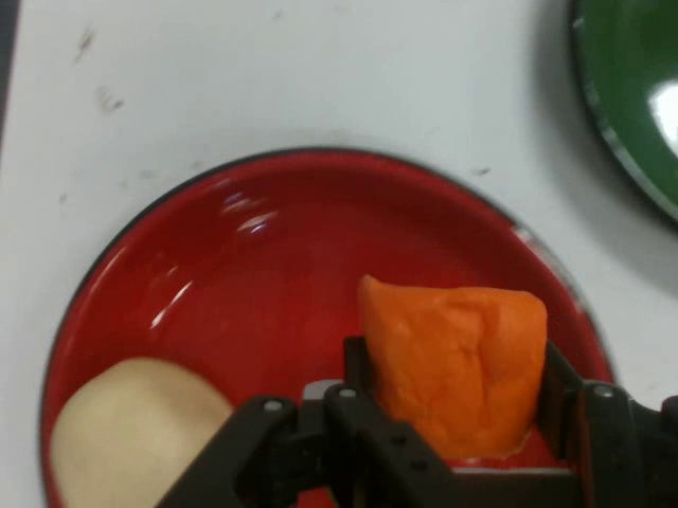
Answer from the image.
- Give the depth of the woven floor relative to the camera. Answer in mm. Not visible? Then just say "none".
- none
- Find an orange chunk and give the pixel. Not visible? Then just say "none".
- (x=457, y=364)
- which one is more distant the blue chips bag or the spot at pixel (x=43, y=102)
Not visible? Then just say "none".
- none
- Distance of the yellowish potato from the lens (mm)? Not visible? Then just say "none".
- The camera is 243 mm from the yellowish potato.
